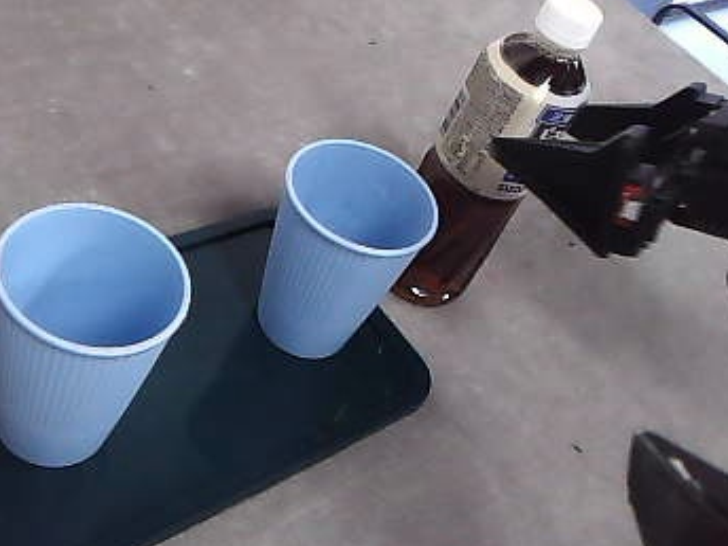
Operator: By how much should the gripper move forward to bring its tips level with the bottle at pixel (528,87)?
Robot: Roughly 38.9 cm
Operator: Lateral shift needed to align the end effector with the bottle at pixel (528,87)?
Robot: Right: 12.6 cm
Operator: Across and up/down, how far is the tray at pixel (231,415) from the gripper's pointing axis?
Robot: Left: 2.9 cm, then down: 19.8 cm
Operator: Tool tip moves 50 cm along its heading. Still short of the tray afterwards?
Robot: No
